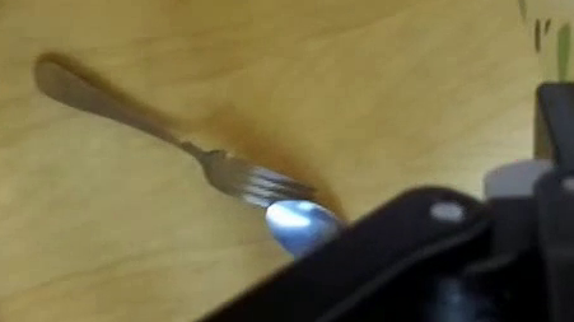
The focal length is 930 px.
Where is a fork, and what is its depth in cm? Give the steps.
Pixel: (238, 177)
Opposite edges: (35, 73), (286, 199)
Size in the image = √((286 - 35)² + (199 - 73)²) = 281 px
True size ≈ 19.5 cm
Distance from the camera = focal length · true size / size in the image = 930 · 19.5 / 281 = 64.5 cm
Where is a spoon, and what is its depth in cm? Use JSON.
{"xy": [306, 222], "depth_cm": 61.5}
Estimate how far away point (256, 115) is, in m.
0.627
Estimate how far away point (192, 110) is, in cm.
63.3
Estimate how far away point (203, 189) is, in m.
0.642
